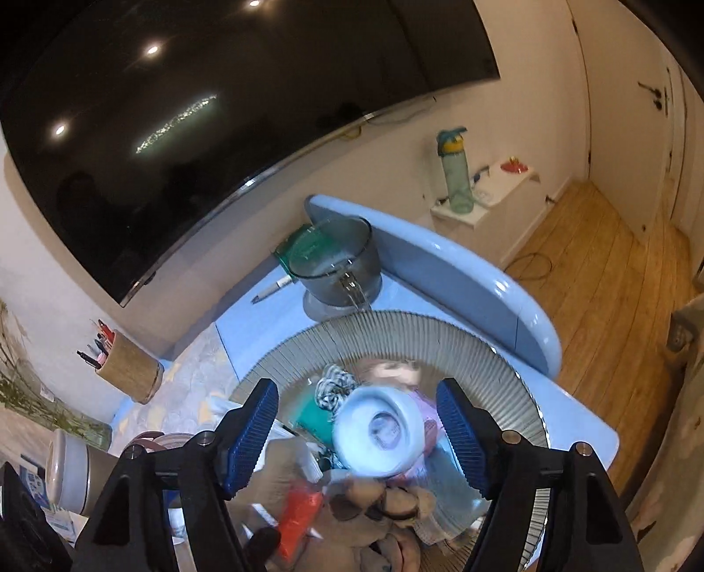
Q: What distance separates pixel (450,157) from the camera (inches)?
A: 20.9 inches
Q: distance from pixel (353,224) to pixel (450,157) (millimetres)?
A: 391 millimetres
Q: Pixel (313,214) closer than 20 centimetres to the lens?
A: no
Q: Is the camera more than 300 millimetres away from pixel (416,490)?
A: no
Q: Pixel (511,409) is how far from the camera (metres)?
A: 0.157 metres
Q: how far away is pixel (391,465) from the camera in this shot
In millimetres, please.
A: 162 millimetres
